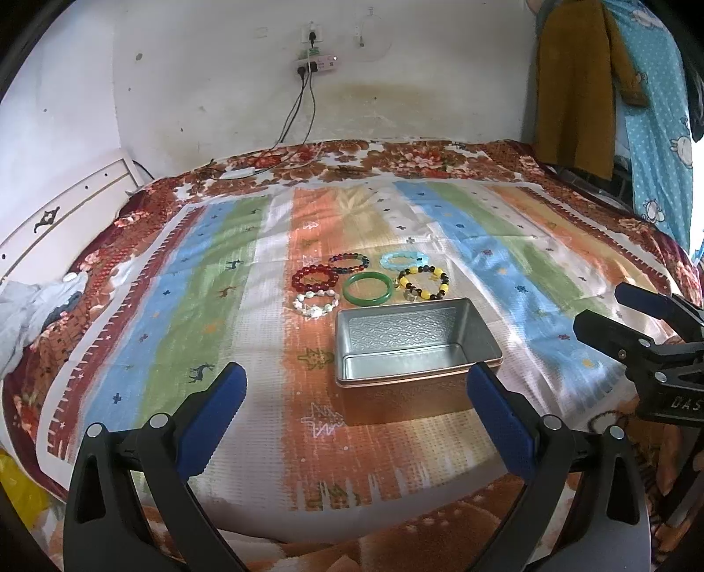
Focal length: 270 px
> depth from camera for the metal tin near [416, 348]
It's roughly 30.5 centimeters from the lens.
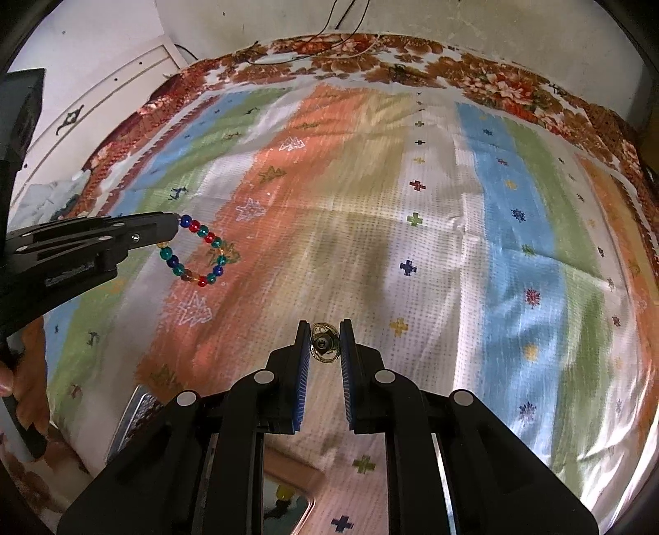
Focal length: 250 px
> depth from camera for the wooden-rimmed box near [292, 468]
It's roughly 14.8 centimeters from the lens.
